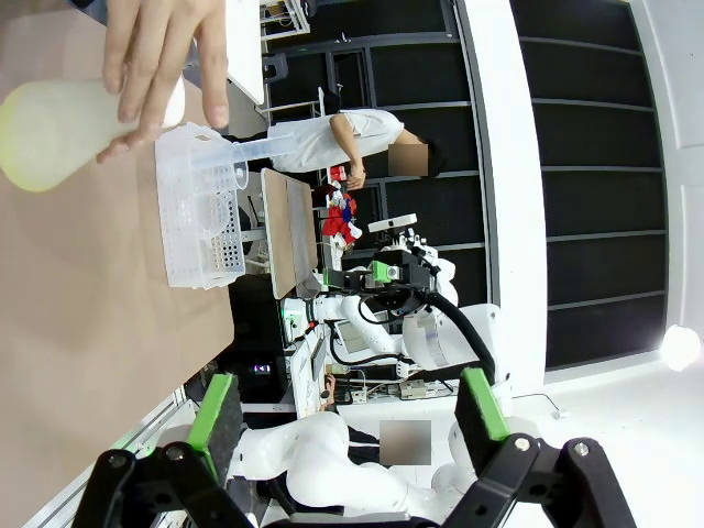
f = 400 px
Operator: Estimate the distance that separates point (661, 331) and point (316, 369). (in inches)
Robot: 199.0 in
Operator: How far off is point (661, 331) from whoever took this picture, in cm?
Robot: 435.9 cm
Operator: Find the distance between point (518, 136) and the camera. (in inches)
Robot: 158.5 in
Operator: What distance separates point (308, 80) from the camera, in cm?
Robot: 485.4 cm
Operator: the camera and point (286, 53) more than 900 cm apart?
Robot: no
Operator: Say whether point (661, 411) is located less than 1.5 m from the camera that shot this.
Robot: no
